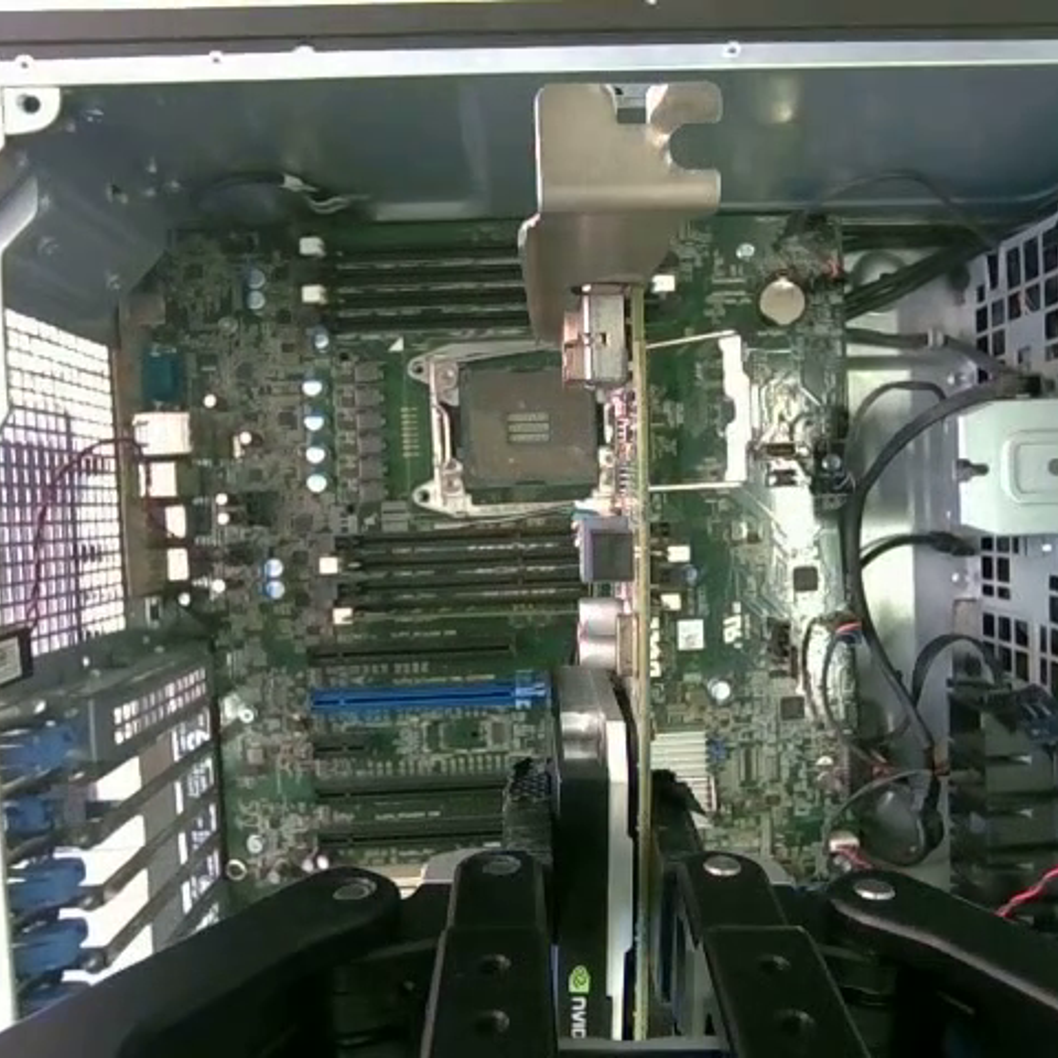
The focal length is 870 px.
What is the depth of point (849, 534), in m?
0.383
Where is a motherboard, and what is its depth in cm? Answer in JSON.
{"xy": [389, 490], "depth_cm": 38.0}
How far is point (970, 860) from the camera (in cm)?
33.7
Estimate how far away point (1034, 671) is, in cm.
35.9
